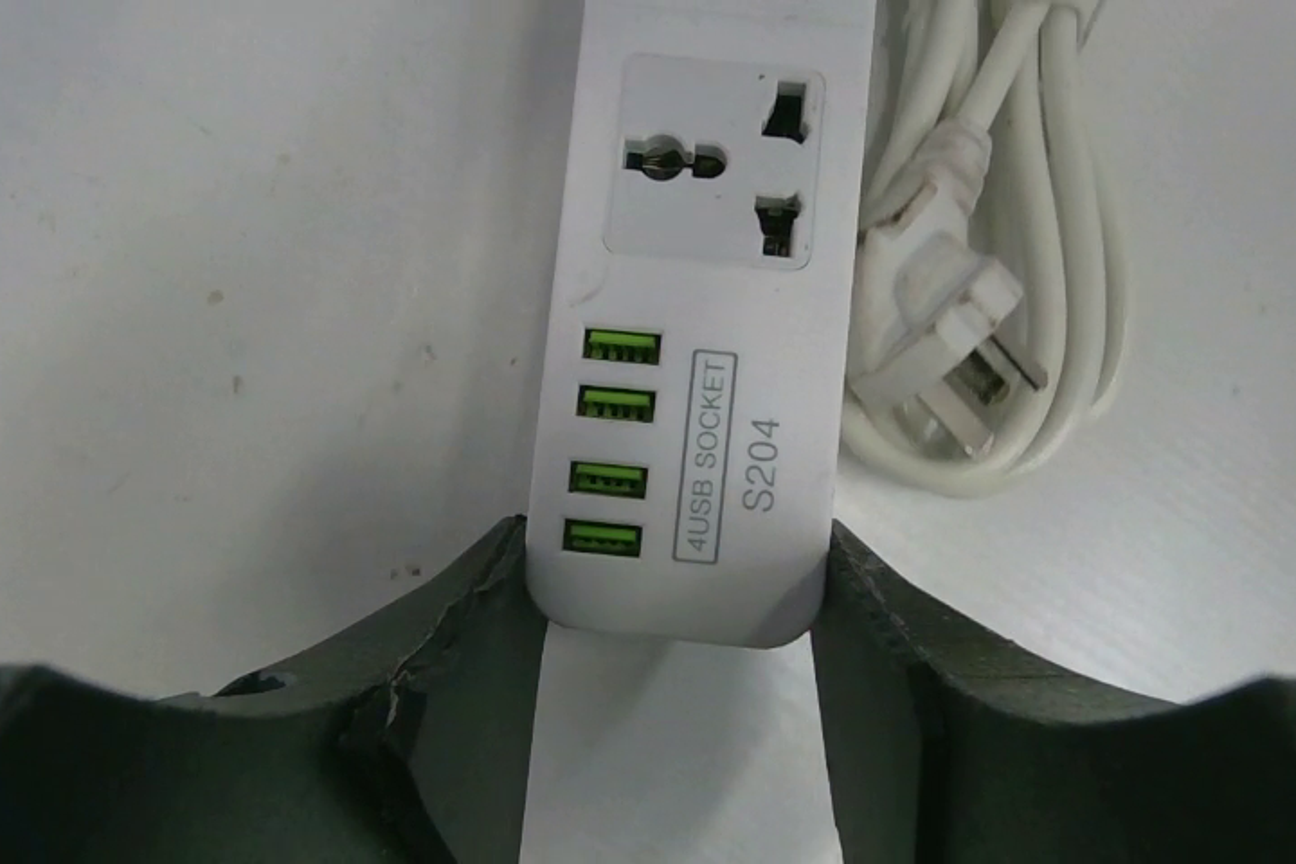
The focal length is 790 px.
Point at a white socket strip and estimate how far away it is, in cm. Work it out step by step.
Pixel: (697, 332)
Edges: (553, 299), (847, 327)
Size in the image = √((847 - 553)² + (327 - 299)²) = 295 px
True size ≈ 4.8 cm
Distance from the camera = focal length × true size / size in the image = 790 × 4.8 / 295 = 12.9 cm
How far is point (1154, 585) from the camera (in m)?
0.180
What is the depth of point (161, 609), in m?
0.140
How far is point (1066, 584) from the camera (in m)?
0.176
